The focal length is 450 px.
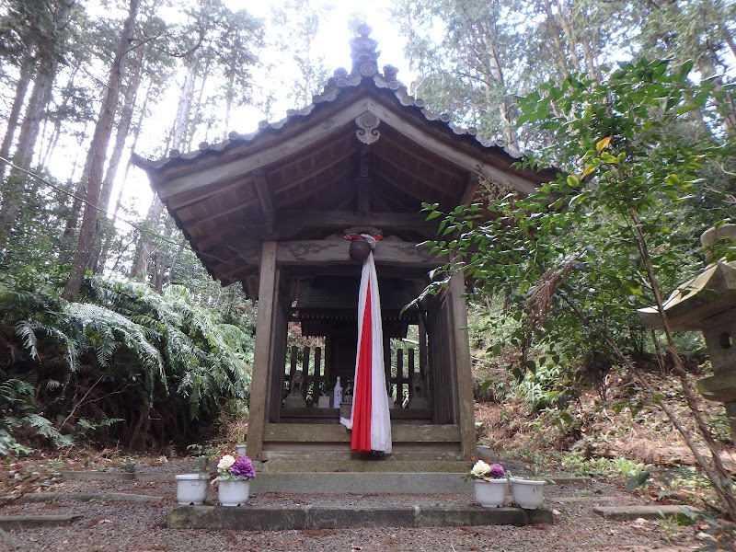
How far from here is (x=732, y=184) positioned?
31.3 feet

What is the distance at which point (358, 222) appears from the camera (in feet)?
17.9

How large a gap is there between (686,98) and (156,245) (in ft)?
46.8

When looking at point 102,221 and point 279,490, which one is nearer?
point 279,490

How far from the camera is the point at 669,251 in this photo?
2.20 meters

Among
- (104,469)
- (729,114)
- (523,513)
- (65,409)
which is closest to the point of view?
(729,114)

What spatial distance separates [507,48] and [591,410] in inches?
607

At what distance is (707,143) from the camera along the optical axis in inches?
79.8

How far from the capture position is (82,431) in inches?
247

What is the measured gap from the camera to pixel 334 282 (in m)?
7.11

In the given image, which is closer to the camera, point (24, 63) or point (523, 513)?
point (523, 513)

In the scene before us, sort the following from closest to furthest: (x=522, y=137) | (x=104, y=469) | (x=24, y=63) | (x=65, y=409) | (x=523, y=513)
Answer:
(x=523, y=513) → (x=104, y=469) → (x=65, y=409) → (x=24, y=63) → (x=522, y=137)

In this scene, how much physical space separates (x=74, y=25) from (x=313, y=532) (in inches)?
572

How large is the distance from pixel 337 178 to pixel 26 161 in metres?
7.42

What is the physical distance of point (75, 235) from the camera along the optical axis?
1052 cm

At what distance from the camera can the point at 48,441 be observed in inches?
228

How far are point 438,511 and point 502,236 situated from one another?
2.10 m

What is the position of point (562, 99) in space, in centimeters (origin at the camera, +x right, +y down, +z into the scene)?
(85, -77, 196)

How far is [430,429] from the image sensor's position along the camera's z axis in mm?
4789

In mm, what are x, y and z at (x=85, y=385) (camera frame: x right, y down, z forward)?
(-4240, 1648, 6742)

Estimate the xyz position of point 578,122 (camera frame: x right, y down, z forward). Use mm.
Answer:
(939, -684, 2010)

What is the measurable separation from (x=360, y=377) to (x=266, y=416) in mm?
1085

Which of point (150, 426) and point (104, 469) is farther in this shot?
point (150, 426)
